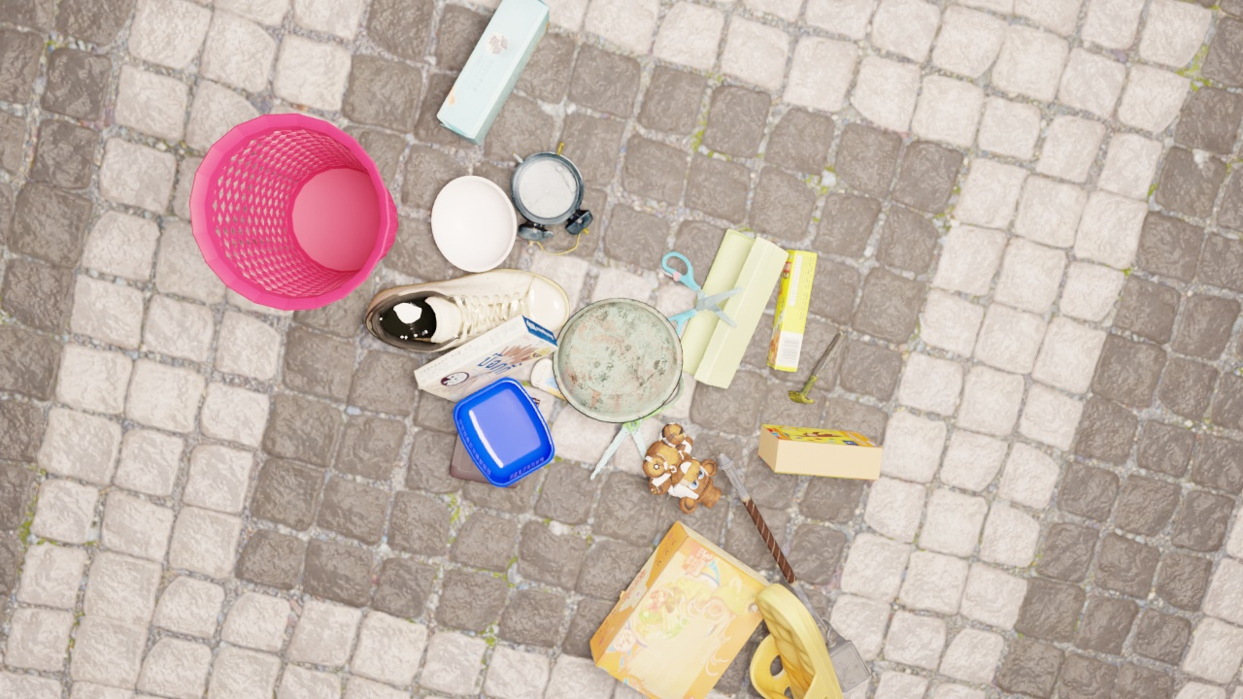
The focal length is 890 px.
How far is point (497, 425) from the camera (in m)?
1.036
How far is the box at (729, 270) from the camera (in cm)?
108.6
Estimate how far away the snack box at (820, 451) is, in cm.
109.4
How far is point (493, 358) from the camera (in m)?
1.025
